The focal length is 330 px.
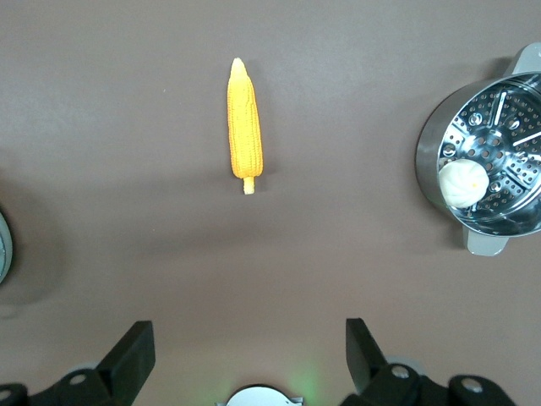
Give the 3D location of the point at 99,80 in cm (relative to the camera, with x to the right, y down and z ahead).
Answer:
(-28.0, -20.0, 52.5)

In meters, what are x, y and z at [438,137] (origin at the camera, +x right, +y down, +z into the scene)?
(0.243, -0.098, 0.477)

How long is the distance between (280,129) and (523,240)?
1.561 feet

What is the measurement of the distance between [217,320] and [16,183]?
0.440 meters

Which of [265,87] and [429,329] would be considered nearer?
[265,87]

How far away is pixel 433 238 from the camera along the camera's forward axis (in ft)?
1.906

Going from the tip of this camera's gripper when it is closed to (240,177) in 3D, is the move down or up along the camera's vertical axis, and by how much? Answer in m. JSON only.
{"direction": "up", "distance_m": 0.104}

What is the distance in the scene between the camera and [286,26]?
498 mm

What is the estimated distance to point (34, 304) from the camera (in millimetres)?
636

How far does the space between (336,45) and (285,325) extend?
0.504 m

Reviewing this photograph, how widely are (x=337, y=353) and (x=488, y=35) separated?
61.0cm

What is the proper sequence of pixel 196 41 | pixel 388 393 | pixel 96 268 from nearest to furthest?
pixel 388 393 < pixel 196 41 < pixel 96 268

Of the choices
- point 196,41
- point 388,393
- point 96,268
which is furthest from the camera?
point 96,268

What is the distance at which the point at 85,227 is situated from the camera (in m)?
0.592

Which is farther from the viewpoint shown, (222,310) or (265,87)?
(222,310)

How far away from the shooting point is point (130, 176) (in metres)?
0.565

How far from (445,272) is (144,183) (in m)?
0.564

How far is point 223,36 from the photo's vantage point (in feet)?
1.653

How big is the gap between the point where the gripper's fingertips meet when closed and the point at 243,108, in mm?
390

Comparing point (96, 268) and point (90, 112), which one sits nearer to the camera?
point (90, 112)

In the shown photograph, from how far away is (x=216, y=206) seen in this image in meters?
0.575

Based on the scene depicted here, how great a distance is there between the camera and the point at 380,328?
631mm

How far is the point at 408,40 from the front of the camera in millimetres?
498

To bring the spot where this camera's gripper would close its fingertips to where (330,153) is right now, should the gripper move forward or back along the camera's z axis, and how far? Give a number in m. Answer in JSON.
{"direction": "forward", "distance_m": 0.383}

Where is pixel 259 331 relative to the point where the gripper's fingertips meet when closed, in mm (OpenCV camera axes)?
(-15, 190, 475)

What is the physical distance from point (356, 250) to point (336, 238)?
0.143 feet

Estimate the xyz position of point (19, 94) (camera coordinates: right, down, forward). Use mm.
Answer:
(-417, -181, 533)
